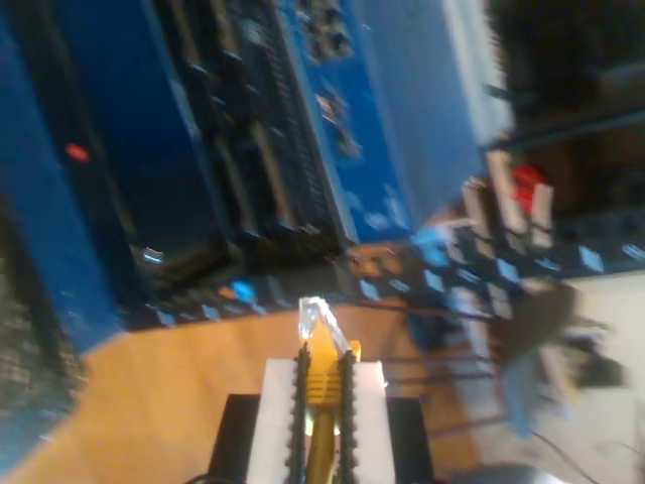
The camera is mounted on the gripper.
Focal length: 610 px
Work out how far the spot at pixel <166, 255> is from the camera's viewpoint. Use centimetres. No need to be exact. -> 48
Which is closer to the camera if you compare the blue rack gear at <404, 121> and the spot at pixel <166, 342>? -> blue rack gear at <404, 121>
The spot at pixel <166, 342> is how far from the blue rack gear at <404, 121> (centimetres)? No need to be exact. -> 125
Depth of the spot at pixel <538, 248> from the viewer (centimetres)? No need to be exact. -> 35
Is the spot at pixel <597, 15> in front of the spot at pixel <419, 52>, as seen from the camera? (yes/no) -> No.
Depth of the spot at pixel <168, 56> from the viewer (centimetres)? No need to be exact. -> 40
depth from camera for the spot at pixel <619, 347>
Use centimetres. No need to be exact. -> 280
